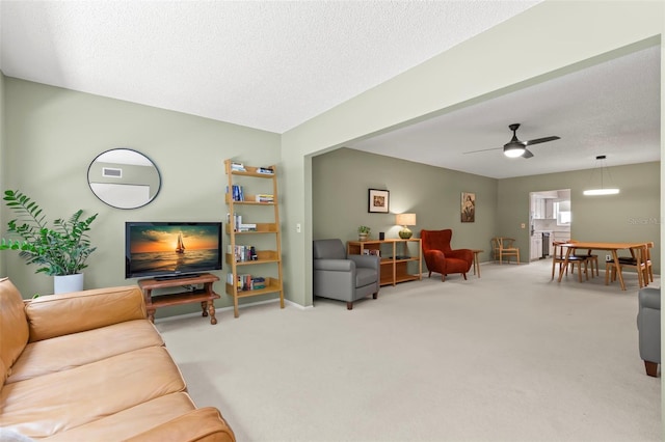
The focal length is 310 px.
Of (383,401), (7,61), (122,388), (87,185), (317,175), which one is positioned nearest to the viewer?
(122,388)

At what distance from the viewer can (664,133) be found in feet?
5.06

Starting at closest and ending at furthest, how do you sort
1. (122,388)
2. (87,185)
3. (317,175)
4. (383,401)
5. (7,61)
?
(122,388)
(383,401)
(7,61)
(87,185)
(317,175)

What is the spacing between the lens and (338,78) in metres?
2.90

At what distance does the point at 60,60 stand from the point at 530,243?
1016 centimetres

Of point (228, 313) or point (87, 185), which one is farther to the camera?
point (228, 313)

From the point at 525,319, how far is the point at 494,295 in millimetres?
1240

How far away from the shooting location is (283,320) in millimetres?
3705

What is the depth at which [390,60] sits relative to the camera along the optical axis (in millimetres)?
2594

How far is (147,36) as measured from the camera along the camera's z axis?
226 cm

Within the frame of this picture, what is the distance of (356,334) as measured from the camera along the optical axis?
319 cm

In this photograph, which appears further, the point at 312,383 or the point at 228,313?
the point at 228,313

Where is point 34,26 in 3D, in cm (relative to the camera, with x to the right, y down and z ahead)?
(-208, -136, 214)

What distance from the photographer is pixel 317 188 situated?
5.14 metres

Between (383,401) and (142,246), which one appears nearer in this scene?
(383,401)

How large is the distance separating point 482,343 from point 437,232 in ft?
12.9

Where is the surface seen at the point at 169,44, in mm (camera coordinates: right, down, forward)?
(-1245, -1356, 2346)

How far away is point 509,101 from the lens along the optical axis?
134 inches

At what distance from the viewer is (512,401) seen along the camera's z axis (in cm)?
200

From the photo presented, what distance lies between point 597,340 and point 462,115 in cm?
279

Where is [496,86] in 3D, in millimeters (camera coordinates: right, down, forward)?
(1124, -924, 2105)

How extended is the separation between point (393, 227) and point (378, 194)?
81 cm

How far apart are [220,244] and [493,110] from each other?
370cm
